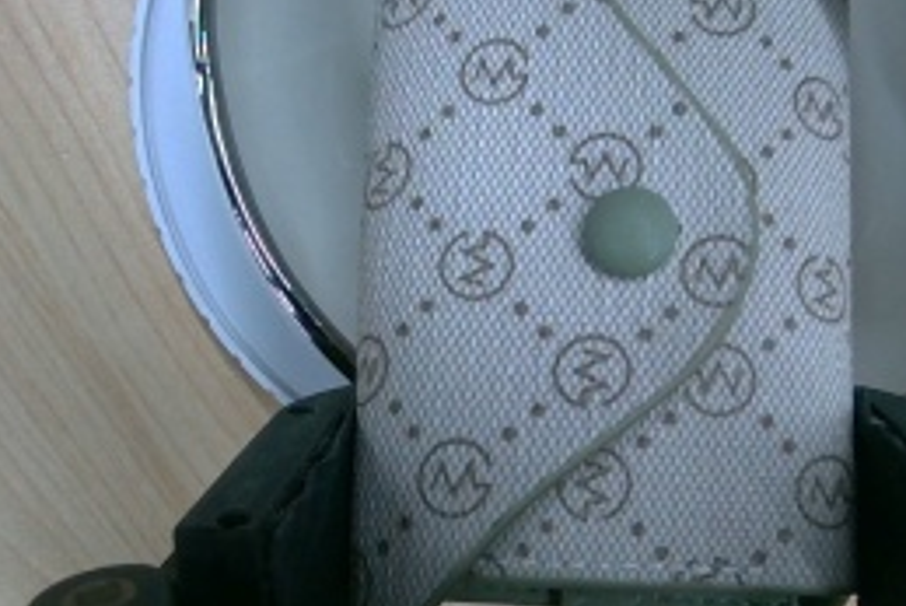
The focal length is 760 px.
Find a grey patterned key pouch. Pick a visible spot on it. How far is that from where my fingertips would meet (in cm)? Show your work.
Where the fingertips would meet: pixel (597, 447), depth ≈ 11.2 cm
Grey patterned key pouch: pixel (606, 359), depth ≈ 8.2 cm
Forward = object depth - fingertip depth = 8.2 - 11.2 = -3.0 cm
Right of the fingertips ≈ -0.1 cm
Down from the fingertips ≈ -1.2 cm
Total distance = sqrt(forward^2 + right^2 + down^2) = sqrt((-3.0)^2 + (-0.1)^2 + (-1.2)^2) = 3.2 cm
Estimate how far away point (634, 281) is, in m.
0.083
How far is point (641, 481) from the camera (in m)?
0.083
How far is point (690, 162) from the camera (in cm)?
8.4
